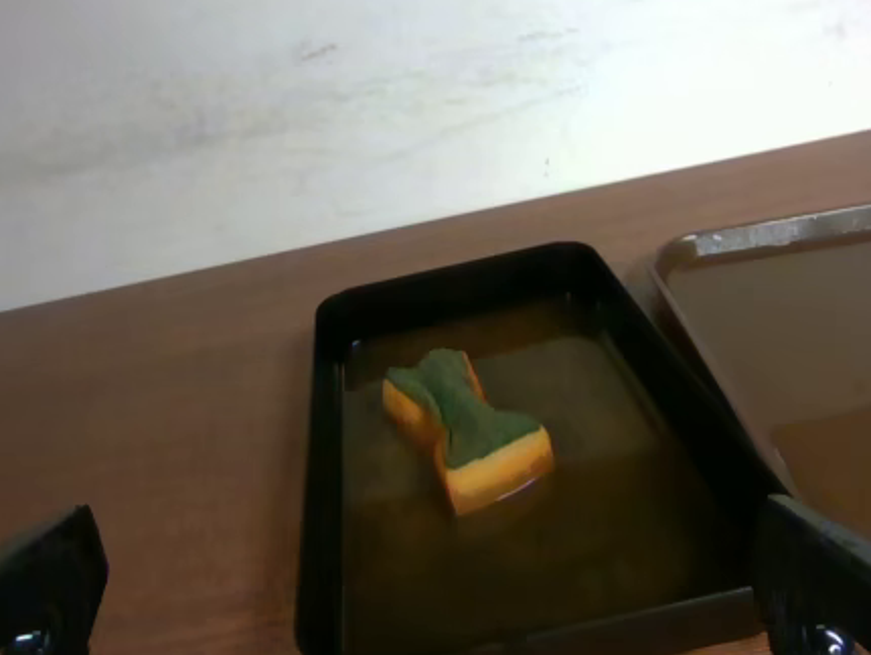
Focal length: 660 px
**Question:** Left or right of the gripper: the sponge?
**Answer:** right

**Question:** what correction lines the end effector up with the tray at 588,574? horizontal and vertical
(Unit: centimeters) Round it. Positive means left and down.
**Answer:** (-7, 15)

**Question:** Given the gripper's current pointing direction, how far ahead of the fingertips is the tray at 588,574? (Unit: centimeters) Round it.
**Answer:** 13

**Question:** How far does the TCP still need to travel forward to reach the level of the sponge? (Unit: centimeters) Round it.
**Answer:** 19

